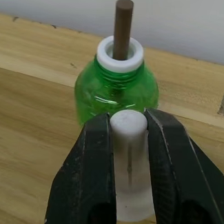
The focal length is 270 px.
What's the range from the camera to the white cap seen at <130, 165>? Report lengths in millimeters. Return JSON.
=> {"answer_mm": 100}
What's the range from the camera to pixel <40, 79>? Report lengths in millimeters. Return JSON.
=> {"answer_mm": 202}
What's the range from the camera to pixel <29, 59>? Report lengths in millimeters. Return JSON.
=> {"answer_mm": 214}
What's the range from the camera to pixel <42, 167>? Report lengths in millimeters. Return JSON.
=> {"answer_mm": 165}
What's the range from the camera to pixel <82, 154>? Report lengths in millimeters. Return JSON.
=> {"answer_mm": 70}
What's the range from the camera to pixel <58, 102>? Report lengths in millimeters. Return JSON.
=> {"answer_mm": 191}
